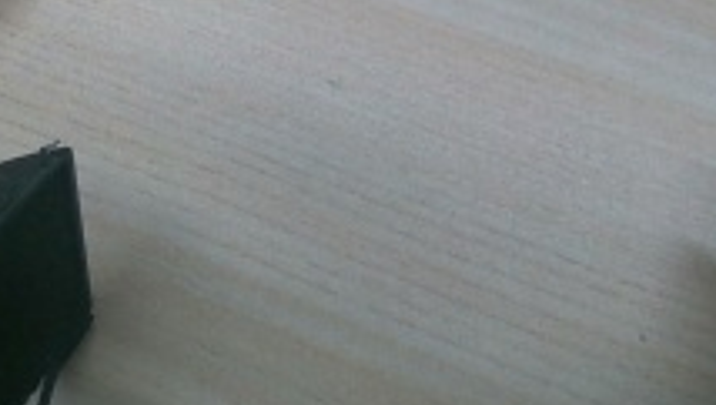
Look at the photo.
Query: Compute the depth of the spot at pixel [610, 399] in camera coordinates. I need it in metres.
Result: about 0.098 m
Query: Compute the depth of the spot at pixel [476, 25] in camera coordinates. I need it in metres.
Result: about 0.119 m
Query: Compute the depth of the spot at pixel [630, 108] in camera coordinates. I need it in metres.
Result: about 0.114 m
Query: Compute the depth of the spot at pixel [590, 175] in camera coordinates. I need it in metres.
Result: about 0.110 m
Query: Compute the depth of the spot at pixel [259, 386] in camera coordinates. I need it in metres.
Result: about 0.098 m
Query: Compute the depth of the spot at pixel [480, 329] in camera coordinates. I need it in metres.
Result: about 0.101 m
